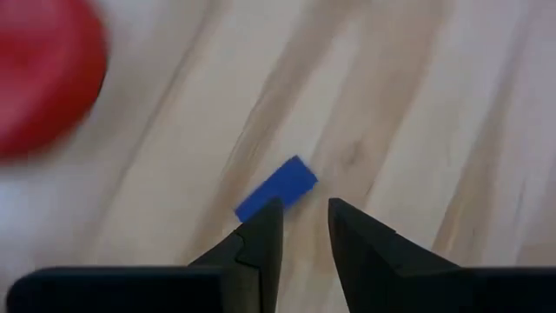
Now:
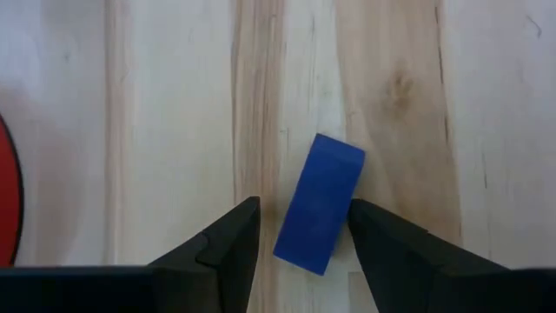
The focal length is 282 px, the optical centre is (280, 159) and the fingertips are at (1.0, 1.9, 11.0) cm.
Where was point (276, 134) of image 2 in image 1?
[269, 143]
